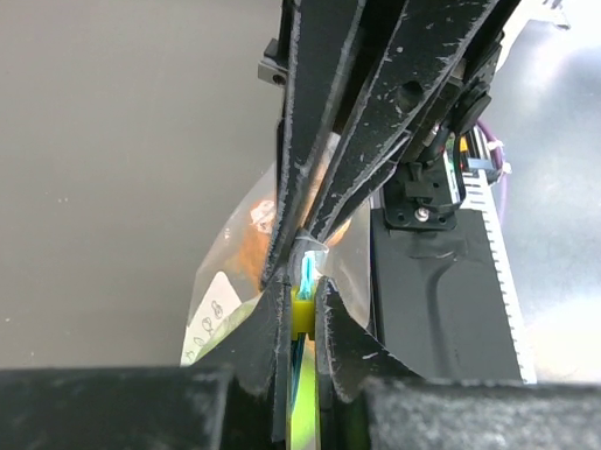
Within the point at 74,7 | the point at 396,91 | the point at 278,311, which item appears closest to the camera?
the point at 278,311

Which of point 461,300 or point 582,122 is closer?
point 461,300

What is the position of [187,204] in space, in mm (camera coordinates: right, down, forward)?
(-103, -18, 414)

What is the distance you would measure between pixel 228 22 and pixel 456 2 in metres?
0.487

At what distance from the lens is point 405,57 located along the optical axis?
0.126 metres

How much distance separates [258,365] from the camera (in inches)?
3.09

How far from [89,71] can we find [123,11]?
0.348 feet

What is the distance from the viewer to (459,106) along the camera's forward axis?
0.368m

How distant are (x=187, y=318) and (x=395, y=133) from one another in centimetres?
27.4

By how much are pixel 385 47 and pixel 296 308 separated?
78 millimetres

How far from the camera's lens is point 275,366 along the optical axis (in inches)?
3.13

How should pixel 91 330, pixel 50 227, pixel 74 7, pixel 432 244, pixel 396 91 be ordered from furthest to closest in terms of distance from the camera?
pixel 74 7, pixel 432 244, pixel 50 227, pixel 91 330, pixel 396 91

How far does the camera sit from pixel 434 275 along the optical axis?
1.339 ft

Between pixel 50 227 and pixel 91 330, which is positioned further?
pixel 50 227

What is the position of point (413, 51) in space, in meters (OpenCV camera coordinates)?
(0.031, -0.047, 0.125)

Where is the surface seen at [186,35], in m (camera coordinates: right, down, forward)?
(-0.132, -0.219, 0.527)

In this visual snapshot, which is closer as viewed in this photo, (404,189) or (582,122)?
(404,189)

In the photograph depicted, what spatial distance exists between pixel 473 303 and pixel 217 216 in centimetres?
24.0

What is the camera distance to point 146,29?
522mm

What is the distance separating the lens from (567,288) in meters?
0.422

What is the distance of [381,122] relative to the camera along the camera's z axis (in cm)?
13.6

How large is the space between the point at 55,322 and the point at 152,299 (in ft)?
0.239

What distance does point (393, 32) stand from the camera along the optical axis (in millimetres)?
124
